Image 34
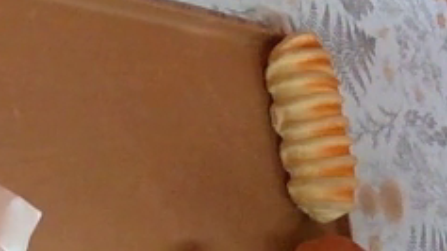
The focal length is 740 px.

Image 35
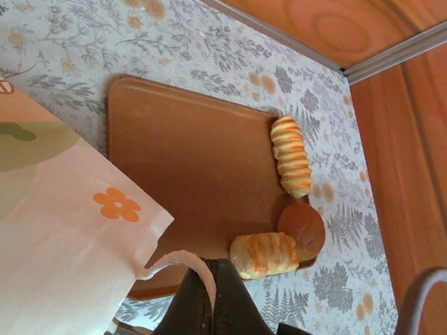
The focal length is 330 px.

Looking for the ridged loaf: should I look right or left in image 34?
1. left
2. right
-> 2. right
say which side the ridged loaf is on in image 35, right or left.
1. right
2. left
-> 1. right
